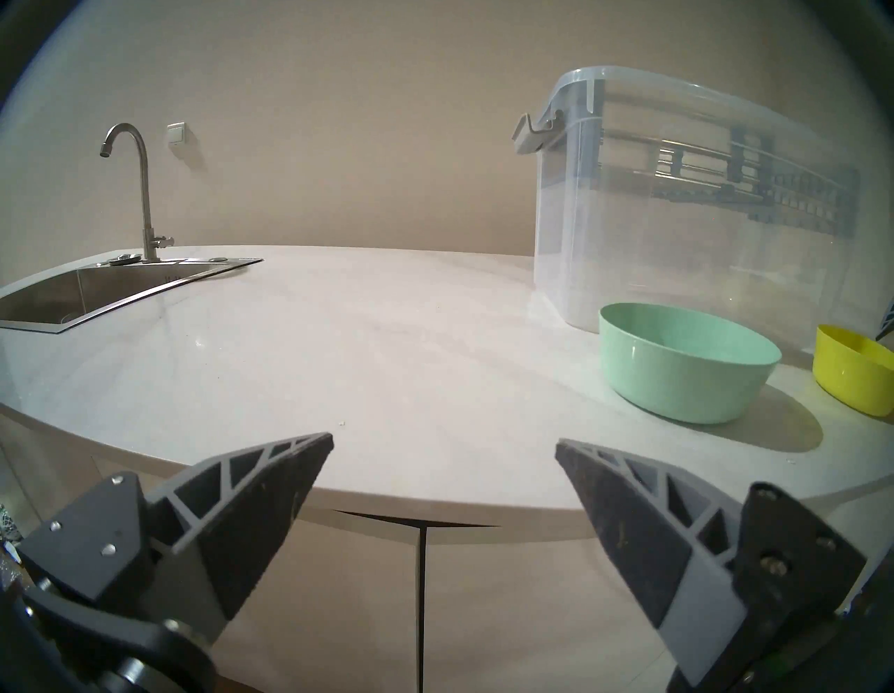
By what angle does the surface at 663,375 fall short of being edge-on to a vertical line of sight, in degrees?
17
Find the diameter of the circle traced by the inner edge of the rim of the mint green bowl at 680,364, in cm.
11.2
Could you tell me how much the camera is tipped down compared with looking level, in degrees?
22
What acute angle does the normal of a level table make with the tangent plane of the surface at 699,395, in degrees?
16
